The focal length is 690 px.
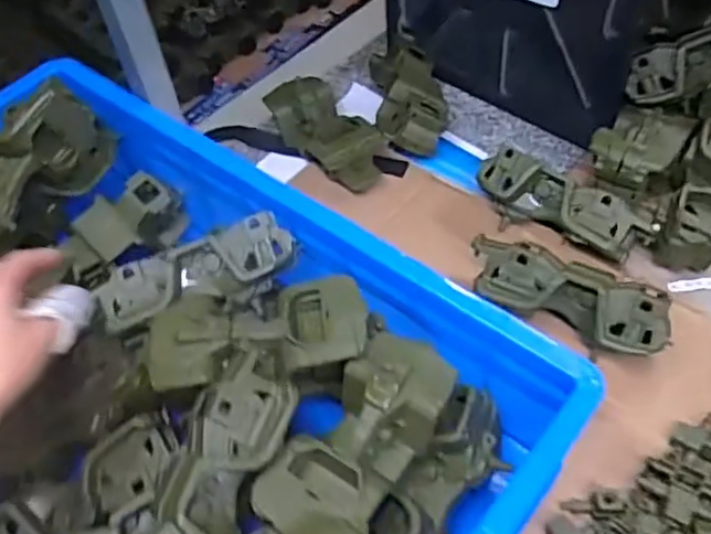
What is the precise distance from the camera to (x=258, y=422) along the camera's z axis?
19.07 inches

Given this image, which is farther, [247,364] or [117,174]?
[117,174]

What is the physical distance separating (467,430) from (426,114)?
1.296ft

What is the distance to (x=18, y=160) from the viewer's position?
66.6cm

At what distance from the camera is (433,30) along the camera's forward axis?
884 mm

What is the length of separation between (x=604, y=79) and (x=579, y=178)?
114mm

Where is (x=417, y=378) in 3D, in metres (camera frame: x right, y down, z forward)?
(0.046, 0.082, 0.507)

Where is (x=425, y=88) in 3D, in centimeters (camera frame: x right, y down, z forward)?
(8.3, -21.0, 81.9)

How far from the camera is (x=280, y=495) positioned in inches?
18.21

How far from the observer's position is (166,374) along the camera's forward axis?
0.526 metres

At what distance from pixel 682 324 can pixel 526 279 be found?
0.496 ft

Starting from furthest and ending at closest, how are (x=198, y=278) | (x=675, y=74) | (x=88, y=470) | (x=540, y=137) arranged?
1. (x=540, y=137)
2. (x=675, y=74)
3. (x=198, y=278)
4. (x=88, y=470)

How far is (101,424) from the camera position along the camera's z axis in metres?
0.548

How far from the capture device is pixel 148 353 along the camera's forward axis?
0.543 m

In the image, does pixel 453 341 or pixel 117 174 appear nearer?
pixel 453 341

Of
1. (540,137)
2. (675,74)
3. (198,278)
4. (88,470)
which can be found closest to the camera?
(88,470)

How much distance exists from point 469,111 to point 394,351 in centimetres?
46.1

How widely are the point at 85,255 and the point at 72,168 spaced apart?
3.57 inches

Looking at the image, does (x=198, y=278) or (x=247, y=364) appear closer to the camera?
(x=247, y=364)

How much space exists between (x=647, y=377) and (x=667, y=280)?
0.408ft

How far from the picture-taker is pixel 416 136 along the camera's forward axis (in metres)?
0.789

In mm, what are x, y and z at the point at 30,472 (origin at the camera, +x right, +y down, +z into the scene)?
(-265, 168, 565)

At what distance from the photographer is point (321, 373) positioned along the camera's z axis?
0.566 meters
